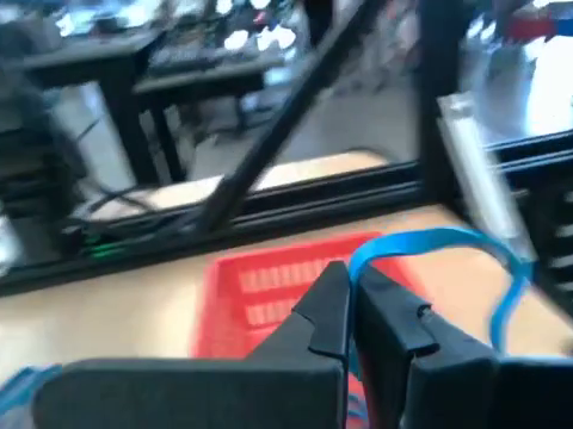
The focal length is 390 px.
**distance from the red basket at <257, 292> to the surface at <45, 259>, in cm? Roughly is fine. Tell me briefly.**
21cm

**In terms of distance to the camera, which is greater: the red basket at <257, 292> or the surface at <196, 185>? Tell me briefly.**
It would be the surface at <196, 185>.

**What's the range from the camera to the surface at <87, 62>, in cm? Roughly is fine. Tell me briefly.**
Estimated at 87cm.

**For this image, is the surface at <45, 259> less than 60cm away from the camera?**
Yes.

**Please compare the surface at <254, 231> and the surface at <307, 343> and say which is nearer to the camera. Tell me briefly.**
The surface at <307, 343> is nearer.

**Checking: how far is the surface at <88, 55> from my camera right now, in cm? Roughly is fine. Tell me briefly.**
Somewhere near 87cm.

